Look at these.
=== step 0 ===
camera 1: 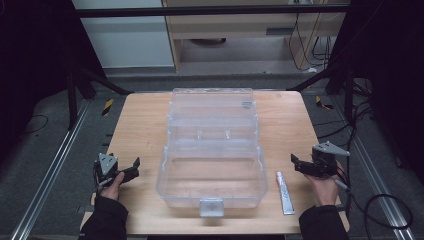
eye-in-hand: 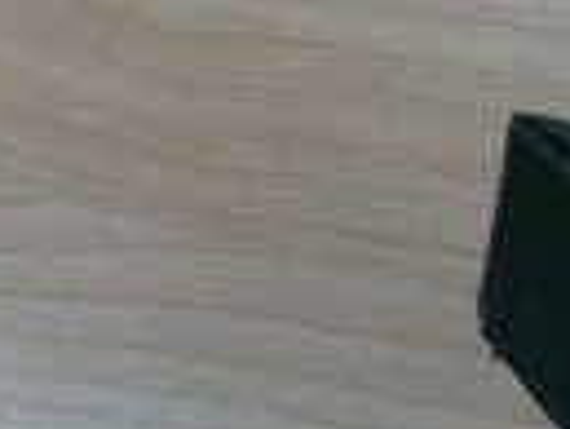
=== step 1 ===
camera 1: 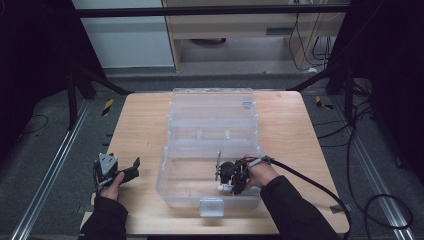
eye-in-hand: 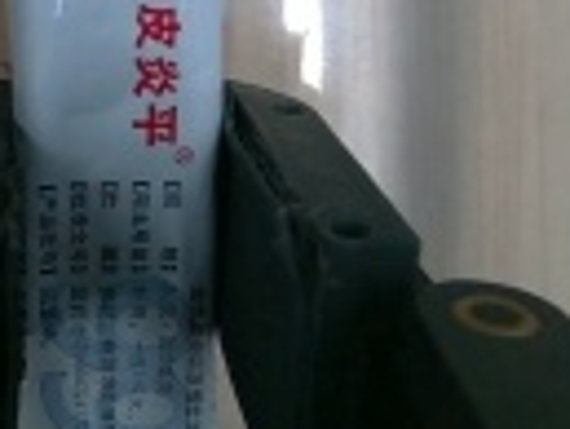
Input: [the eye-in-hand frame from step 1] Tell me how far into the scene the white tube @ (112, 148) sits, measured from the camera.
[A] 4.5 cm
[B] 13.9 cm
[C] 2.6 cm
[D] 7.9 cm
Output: D
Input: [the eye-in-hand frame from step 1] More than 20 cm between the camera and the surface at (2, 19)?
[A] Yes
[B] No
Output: B
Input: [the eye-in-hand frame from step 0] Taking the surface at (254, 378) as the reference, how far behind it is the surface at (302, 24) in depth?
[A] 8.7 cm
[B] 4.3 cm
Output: B
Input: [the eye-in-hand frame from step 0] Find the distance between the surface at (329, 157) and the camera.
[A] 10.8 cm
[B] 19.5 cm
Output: B
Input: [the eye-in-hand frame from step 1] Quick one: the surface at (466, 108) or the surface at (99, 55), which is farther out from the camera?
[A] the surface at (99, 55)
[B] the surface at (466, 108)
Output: B
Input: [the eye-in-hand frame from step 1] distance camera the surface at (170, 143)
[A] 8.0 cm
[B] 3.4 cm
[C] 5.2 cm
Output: A
